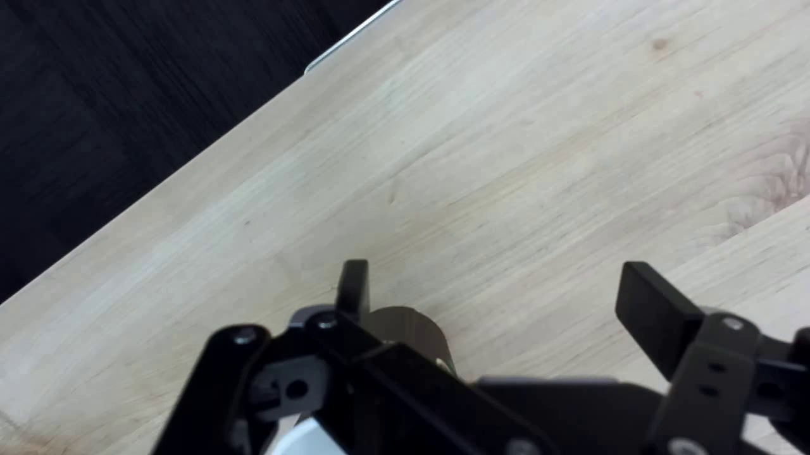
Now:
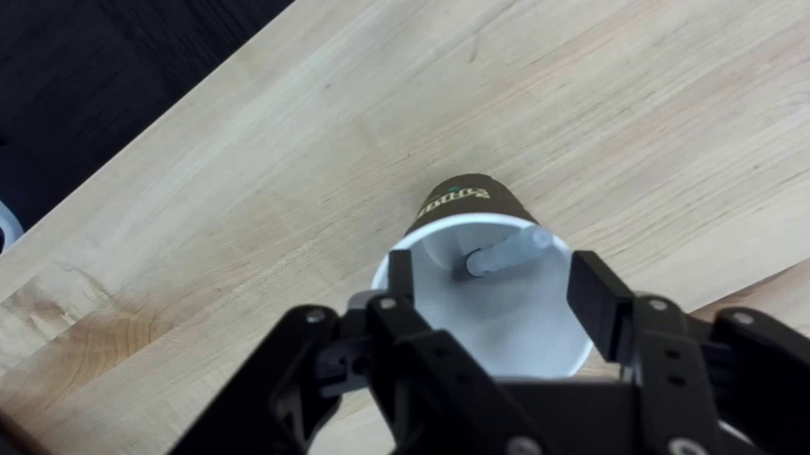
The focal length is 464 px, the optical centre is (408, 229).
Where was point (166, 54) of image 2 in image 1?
[126, 118]
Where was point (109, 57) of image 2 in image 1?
[67, 121]
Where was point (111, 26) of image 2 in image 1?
[71, 90]
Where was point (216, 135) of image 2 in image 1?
[132, 267]
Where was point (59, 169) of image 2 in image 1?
[7, 232]
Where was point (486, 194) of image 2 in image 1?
hidden
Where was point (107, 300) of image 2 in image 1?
[14, 431]
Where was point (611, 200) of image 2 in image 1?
[535, 332]
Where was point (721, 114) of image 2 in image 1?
[634, 253]
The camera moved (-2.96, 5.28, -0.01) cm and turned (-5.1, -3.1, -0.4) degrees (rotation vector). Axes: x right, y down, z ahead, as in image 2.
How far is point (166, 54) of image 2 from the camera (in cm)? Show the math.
Same point in image 1: (126, 118)
Lens distortion: small
Corrected for the turn = (126, 118) rotated by (5.1, 3.1, 0.4) degrees = (154, 76)
Shift in y = 76 - 54 = 22 px
Pixels from centre = 76 - 229 = -153 px
Depth = (focal length * move down - pixels from centre * move ahead) / shift = (464 * 5.28 - (-153) * (-0.01)) / 22 = (2449.92 - 1.53) / 22 = 2448.39 / 22 = 111.3 cm
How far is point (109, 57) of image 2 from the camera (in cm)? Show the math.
Same point in image 1: (67, 121)
Lens distortion: small
Corrected for the turn = (67, 121) rotated by (5.1, 3.1, 0.4) degrees = (97, 79)
Shift in y = 79 - 57 = 22 px
Pixels from centre = 79 - 229 = -150 px
Depth = (focal length * move down - pixels from centre * move ahead) / shift = (464 * 5.28 - (-150) * (-0.01)) / 22 = (2449.92 - 1.5) / 22 = 2448.42 / 22 = 111.3 cm
